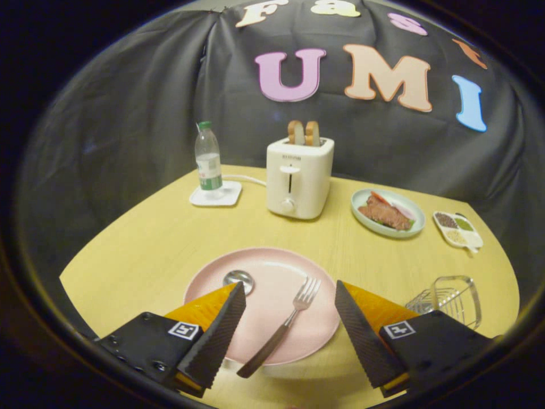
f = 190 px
<question>is the camera less than 300 millimetres away from point (355, 156)
[1] No [2] Yes</question>
<answer>1</answer>
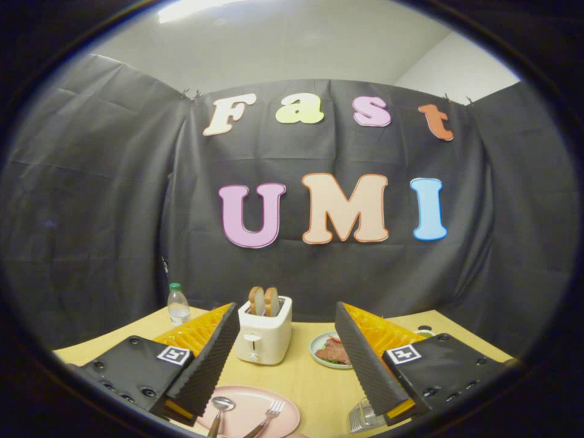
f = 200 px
<question>is the camera less than 2000 millimetres away from point (292, 252)
[1] No [2] Yes</question>
<answer>2</answer>
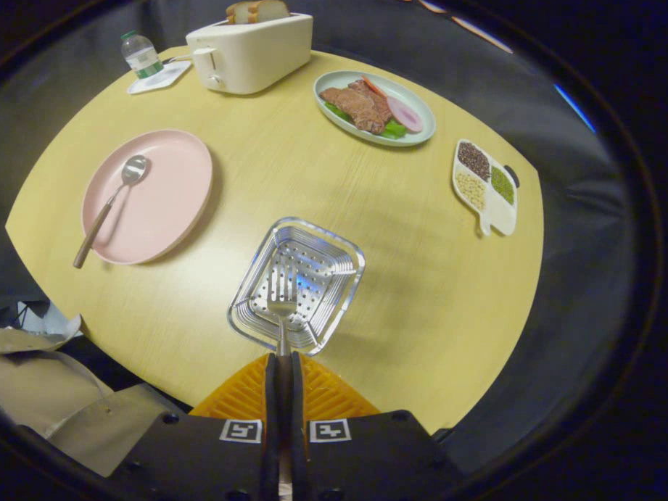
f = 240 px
<question>is the camera less than 200 millimetres away from the pink plate at (174, 188)
[1] No [2] Yes</question>
<answer>1</answer>
